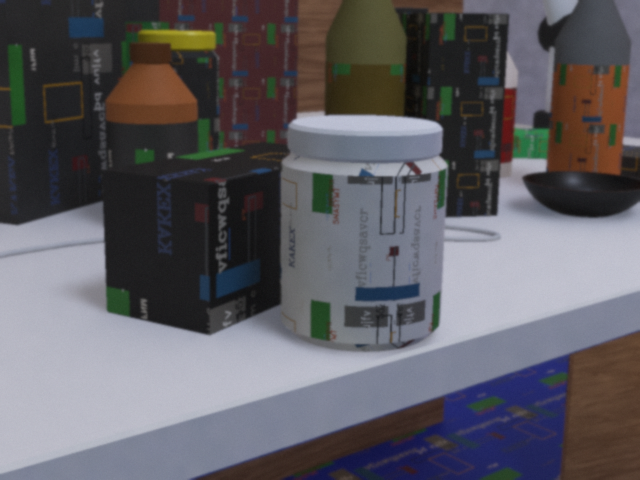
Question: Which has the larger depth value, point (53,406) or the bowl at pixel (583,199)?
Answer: bowl at pixel (583,199)

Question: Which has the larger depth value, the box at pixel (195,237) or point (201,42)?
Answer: point (201,42)

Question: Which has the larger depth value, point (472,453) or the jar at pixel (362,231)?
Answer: point (472,453)

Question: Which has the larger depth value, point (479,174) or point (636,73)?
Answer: point (636,73)

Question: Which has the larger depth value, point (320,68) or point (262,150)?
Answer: point (320,68)

